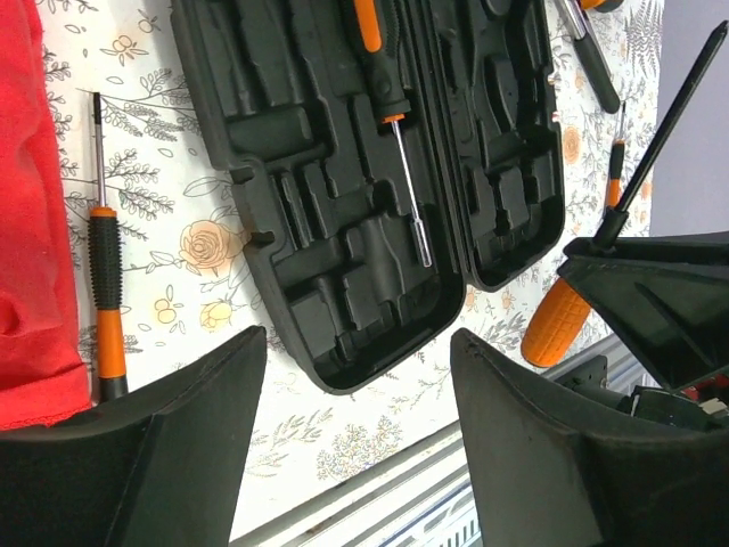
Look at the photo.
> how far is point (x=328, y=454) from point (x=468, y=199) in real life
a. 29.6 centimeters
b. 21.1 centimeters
b. 21.1 centimeters
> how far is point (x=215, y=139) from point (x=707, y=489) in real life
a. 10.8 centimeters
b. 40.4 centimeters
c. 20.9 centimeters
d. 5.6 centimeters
c. 20.9 centimeters
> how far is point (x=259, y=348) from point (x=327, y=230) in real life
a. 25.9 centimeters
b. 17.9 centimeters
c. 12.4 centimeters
c. 12.4 centimeters
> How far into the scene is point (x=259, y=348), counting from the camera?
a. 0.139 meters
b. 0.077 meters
a. 0.139 meters
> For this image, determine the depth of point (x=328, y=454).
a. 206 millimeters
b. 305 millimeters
b. 305 millimeters
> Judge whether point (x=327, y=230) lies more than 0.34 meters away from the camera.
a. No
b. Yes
a. No
